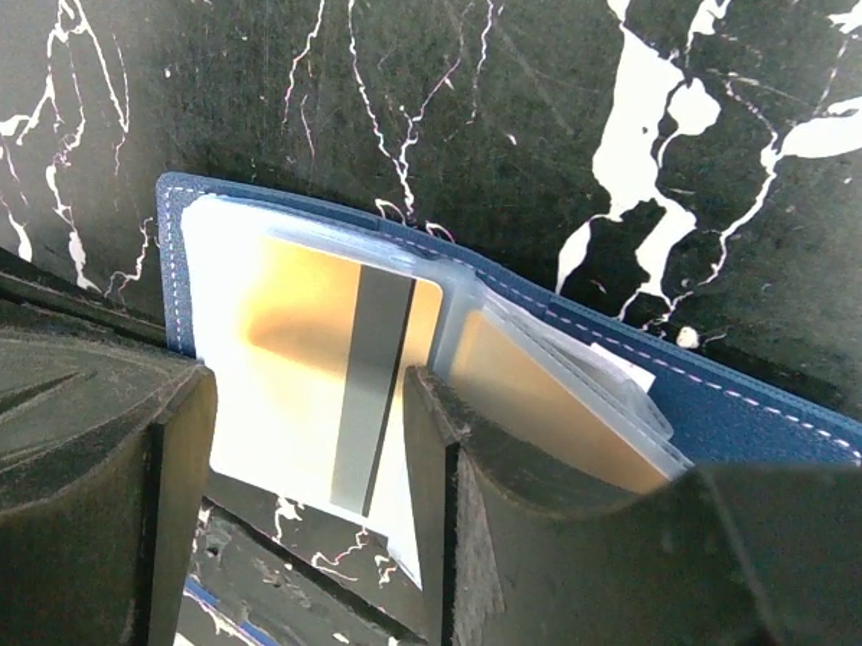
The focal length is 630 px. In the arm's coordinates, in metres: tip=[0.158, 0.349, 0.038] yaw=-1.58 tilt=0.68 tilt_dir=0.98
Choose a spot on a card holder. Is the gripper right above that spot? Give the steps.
Card holder: pixel (735, 423)
Spot straight below the gripper: (331, 358)
Offset right in the image ≈ 0.086 m
Offset up in the image ≈ 0.013 m (measured parallel to the ground, though from here the point appears below the landing spot)
Image right, in the arm's axes = (cos(yaw), sin(yaw)) = (cos(-1.58), sin(-1.58)) = (-0.009, -1.000)
Image up, in the arm's axes = (-sin(yaw), cos(yaw)) = (1.000, -0.009)
Move = offset right × image right + offset up × image up = 0.086 × (-0.009, -1.000) + 0.013 × (1.000, -0.009) = (0.012, -0.086) m
Target = tip + move = (0.158, 0.349) + (0.012, -0.086) = (0.170, 0.263) m
Distance to move = √(0.012² + (-0.086)²) = 0.087 m
Lined up (within 0.02 m)? 0.087 ≥ 0.02, so no
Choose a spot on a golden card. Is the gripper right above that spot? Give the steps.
Golden card: pixel (296, 329)
Spot straight below the gripper: (331, 358)
Offset right in the image ≈ -0.009 m
Offset up in the image ≈ 0.007 m
Image right, in the arm's axes = (cos(yaw), sin(yaw)) = (cos(-1.58), sin(-1.58)) = (-0.009, -1.000)
Image up, in the arm's axes = (-sin(yaw), cos(yaw)) = (1.000, -0.009)
Move = offset right × image right + offset up × image up = -0.009 × (-0.009, -1.000) + 0.007 × (1.000, -0.009) = (0.007, 0.009) m
Target = tip + move = (0.158, 0.349) + (0.007, 0.009) = (0.165, 0.358) m
Distance to move = √(0.007² + 0.009²) = 0.011 m
Lined up (within 0.02 m)? 0.011 < 0.02, so yes
